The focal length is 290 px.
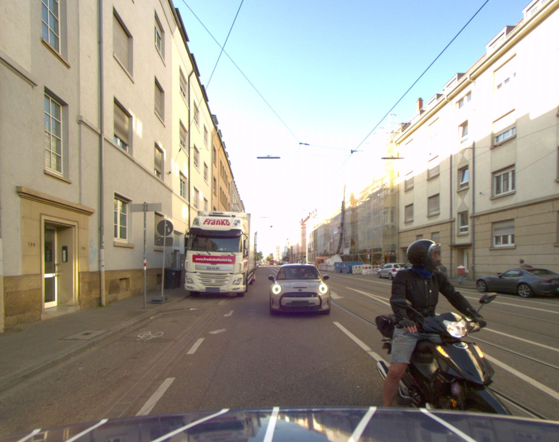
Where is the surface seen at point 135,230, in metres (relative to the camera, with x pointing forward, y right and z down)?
(11.70, -5.86, 0.42)

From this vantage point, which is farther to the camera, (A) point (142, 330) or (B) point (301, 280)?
(B) point (301, 280)

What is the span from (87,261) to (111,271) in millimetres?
1373

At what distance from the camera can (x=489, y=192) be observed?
19351mm

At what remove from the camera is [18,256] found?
6.03 m

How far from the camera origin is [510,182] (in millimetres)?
17872

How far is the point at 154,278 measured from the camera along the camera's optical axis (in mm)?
13296

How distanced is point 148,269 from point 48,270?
4.92m

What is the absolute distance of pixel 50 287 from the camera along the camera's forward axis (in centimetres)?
756

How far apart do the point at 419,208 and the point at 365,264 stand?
412 inches

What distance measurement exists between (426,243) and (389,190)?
789 cm

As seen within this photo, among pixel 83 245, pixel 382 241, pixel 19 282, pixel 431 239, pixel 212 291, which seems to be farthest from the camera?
pixel 382 241

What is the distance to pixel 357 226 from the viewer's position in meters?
45.3

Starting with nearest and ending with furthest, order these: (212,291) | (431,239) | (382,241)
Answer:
1. (212,291)
2. (431,239)
3. (382,241)

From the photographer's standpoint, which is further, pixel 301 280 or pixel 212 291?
pixel 212 291

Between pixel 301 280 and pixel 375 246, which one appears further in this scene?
pixel 375 246

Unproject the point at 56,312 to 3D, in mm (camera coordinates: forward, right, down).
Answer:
(7376, -6008, 2483)

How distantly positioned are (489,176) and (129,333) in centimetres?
2242

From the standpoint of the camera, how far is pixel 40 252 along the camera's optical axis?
21.8 ft

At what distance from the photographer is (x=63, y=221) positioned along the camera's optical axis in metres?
7.51

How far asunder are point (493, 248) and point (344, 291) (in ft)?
36.0

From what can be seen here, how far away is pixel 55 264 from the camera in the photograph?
764 cm

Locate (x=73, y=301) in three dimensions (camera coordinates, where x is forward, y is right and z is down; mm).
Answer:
(7566, -5670, 2213)
